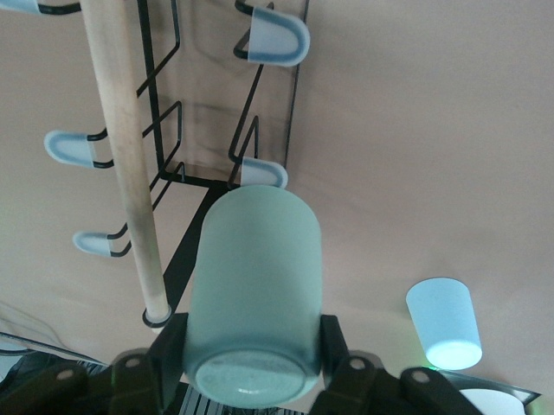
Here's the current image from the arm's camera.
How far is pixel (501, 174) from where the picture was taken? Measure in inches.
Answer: 12.5 inches.
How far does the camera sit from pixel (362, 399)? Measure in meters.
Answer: 0.093 meters.
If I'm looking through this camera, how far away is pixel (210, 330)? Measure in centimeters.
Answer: 12.8 centimeters.
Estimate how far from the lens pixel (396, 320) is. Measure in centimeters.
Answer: 46.9 centimeters.
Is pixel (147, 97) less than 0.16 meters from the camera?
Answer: No.
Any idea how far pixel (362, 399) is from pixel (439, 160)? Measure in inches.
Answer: 10.9 inches.
